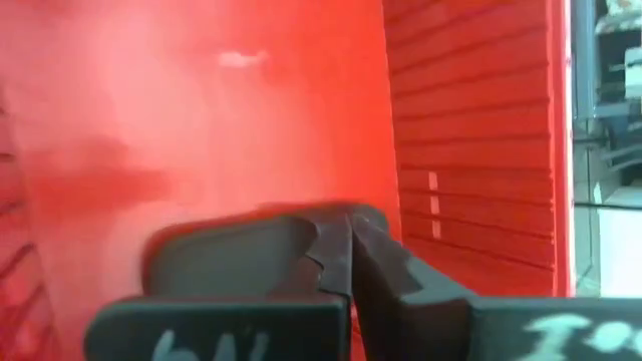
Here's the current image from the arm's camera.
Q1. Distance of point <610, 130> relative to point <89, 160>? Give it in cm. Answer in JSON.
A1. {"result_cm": 345}

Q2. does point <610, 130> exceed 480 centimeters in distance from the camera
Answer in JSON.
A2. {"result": false}

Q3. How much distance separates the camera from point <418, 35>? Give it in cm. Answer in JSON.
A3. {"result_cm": 41}

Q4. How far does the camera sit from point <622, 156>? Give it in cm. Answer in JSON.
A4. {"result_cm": 285}

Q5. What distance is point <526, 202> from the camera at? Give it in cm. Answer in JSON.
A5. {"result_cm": 34}

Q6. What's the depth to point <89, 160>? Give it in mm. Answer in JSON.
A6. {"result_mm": 265}

